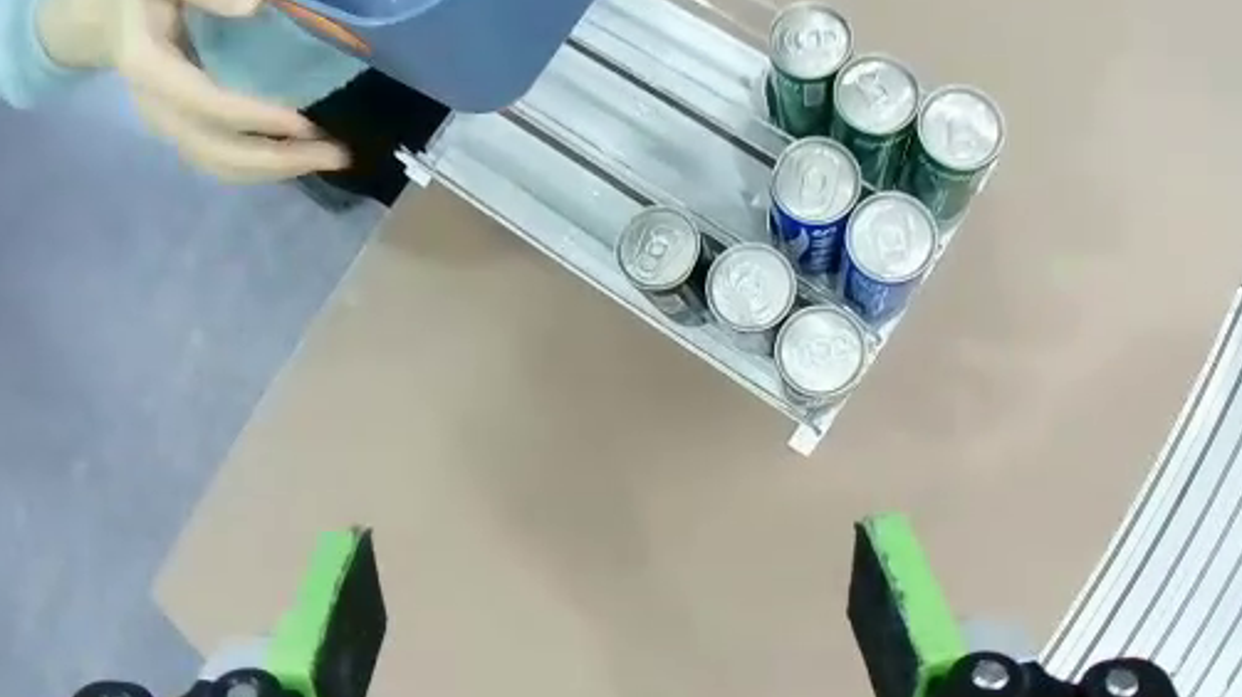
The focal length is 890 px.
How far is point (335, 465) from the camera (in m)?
0.661
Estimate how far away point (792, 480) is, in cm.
59.4
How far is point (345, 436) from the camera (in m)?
0.665
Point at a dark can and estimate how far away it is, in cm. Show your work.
Location: (874, 87)
Endpoints: (833, 111), (908, 128)
Span in pixels = sqrt((908 - 833)^2 + (128 - 111)^2) = 77 px
True span: about 4.5 cm
Depth = focal length * true span / span in pixels = 890 * 4.5 / 77 = 52.0 cm
